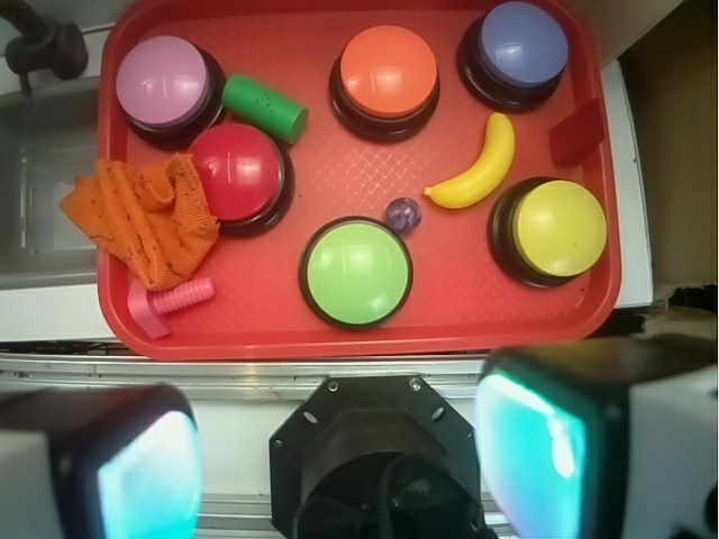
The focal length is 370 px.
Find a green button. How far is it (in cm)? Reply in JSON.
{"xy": [356, 273], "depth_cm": 26.2}
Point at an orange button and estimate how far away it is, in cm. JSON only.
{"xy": [388, 75], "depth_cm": 26.4}
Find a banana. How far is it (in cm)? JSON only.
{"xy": [478, 167], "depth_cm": 27.8}
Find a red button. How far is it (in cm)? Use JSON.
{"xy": [238, 171], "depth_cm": 25.9}
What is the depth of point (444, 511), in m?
0.185
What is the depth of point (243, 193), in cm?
26.2
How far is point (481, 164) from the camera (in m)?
0.278
